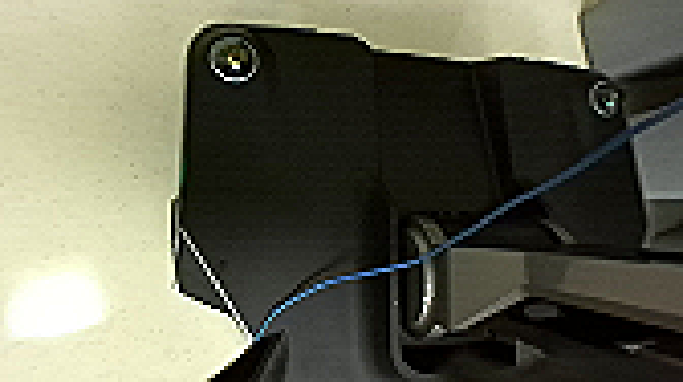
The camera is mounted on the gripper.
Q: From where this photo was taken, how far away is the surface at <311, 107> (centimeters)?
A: Close to 45.2 cm.
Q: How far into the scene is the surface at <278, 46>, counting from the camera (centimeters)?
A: 45.6 cm.
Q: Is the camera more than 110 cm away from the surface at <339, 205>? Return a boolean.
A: false
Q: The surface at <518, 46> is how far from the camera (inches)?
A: Around 35.3 in.
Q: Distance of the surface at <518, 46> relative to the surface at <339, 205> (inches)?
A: Best guess: 28.9 in.
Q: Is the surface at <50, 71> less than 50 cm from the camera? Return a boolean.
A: false
